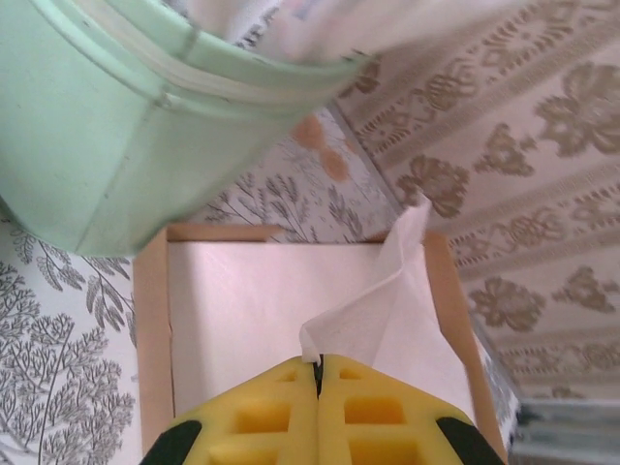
extra depth of the wooden box @ x=153, y=320 over the mint-green cup @ x=97, y=126 - 6.8 cm
depth reading for the point at x=29, y=185 - 13.4 cm
the point at x=430, y=127 z distance from camera - 33.3 cm
range the wooden box @ x=153, y=320 to the mint-green cup @ x=97, y=126 - 9.4 cm
